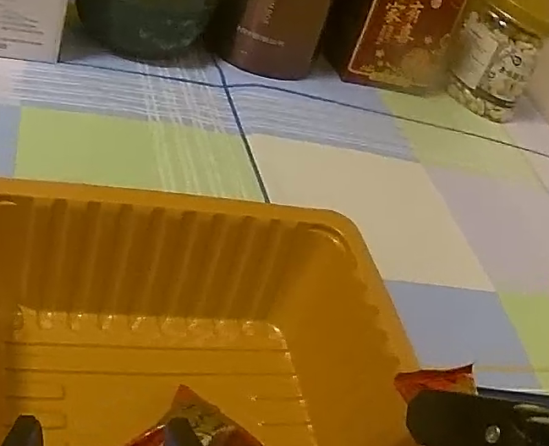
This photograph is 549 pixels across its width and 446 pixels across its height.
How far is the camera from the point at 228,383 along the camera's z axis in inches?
12.64

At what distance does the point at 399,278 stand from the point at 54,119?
0.267 meters

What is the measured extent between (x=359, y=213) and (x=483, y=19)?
1.083 ft

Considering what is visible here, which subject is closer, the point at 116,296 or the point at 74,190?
the point at 74,190

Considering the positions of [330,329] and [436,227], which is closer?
[330,329]

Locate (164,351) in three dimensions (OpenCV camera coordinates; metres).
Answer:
(-0.056, 0.067, 0.320)

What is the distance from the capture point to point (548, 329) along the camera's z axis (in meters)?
0.459

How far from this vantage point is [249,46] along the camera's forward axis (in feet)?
1.847

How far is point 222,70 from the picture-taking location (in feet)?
1.850

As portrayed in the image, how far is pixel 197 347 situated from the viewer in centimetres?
32.9

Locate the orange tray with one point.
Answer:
(165, 203)

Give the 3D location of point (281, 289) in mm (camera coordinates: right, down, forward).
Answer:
(4, 37, 354)

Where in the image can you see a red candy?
[215,433]

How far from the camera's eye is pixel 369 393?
0.299 meters

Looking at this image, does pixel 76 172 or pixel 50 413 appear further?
pixel 76 172

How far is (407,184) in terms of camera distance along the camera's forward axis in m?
0.528

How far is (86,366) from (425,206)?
1.058 feet

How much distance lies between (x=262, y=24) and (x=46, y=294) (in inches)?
13.60

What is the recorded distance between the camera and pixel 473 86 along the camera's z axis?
26.82 inches
